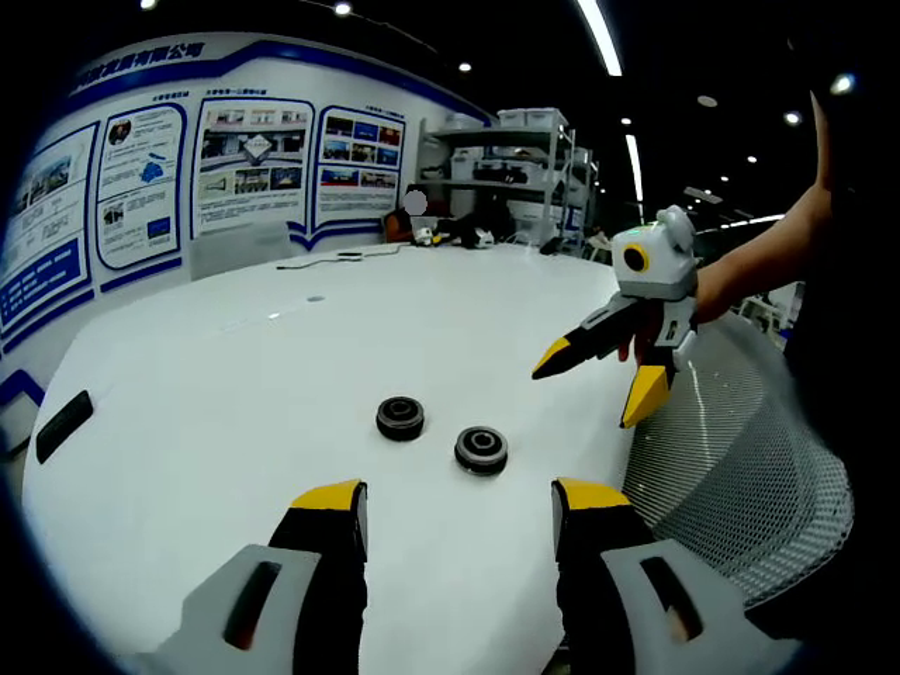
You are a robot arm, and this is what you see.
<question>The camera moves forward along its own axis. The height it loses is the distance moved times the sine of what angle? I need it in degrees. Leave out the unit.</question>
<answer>25</answer>
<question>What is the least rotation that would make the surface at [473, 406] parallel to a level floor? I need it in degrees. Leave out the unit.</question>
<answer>0</answer>
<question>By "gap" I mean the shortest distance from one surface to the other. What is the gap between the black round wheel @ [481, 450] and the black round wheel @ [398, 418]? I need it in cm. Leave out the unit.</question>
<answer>3.6</answer>
